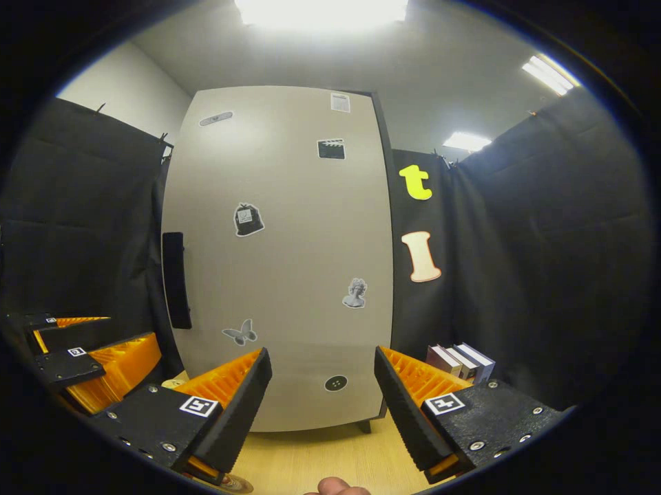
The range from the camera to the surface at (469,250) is 99.6 cm.
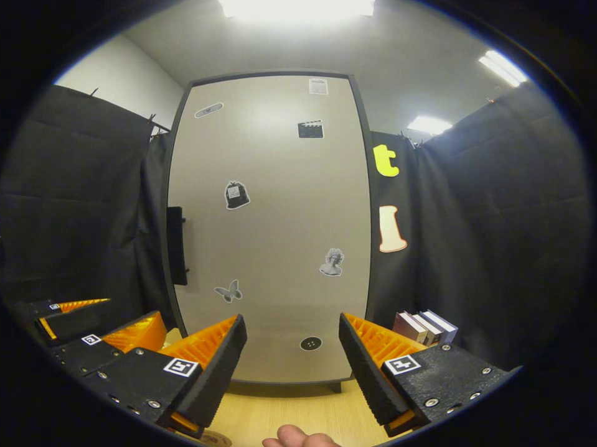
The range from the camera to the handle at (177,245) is 28.8 cm.
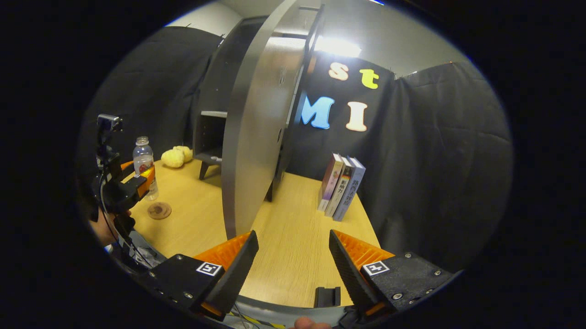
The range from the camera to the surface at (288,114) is 42.1 cm.
